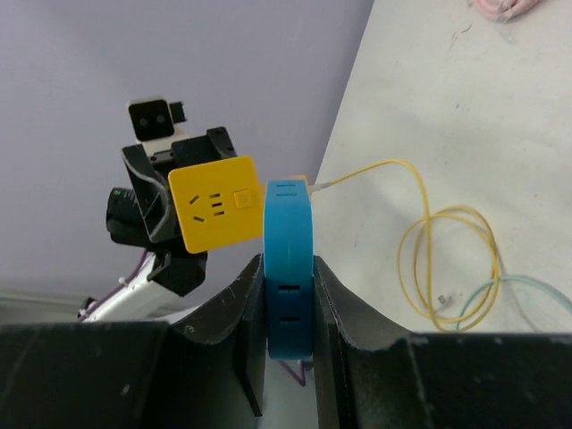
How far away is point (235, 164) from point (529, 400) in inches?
9.07

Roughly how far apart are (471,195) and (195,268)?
13.37 inches

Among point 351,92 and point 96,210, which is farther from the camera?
point 96,210

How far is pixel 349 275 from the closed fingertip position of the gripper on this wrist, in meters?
0.425

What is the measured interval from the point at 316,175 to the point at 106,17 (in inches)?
19.69

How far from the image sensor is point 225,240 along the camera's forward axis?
0.246 metres

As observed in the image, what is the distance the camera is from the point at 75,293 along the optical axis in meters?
0.827

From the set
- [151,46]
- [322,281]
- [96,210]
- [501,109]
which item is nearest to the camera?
[322,281]

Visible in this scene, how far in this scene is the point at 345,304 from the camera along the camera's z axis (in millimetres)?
90

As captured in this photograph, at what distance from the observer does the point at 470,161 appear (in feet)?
1.160

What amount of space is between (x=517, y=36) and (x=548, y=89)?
0.076 metres

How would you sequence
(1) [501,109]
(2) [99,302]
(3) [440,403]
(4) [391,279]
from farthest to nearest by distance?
(2) [99,302]
(4) [391,279]
(1) [501,109]
(3) [440,403]

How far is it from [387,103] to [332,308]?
1.673ft

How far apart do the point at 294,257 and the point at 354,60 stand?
2.289 feet

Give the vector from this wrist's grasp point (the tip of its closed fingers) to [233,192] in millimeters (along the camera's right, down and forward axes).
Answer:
(-40, -37, 95)

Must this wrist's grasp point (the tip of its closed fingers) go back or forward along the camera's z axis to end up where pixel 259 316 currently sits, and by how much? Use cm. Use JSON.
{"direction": "back", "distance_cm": 6.8}

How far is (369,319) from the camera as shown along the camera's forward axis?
7.6 centimetres

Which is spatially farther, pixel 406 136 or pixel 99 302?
pixel 99 302

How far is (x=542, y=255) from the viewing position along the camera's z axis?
0.875 feet

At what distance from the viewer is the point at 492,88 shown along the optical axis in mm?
343

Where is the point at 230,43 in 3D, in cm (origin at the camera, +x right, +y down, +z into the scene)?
(-11.9, -33.5, 66.1)

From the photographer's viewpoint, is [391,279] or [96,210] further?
[96,210]

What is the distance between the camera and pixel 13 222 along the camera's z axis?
72.6cm

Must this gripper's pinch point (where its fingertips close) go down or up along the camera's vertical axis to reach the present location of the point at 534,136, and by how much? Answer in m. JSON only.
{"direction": "up", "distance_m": 0.088}

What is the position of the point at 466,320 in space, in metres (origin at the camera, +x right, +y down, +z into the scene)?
(0.161, 0.093, 0.323)

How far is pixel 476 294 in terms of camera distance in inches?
12.52

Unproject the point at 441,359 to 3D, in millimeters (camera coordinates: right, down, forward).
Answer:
(14, 13, 32)
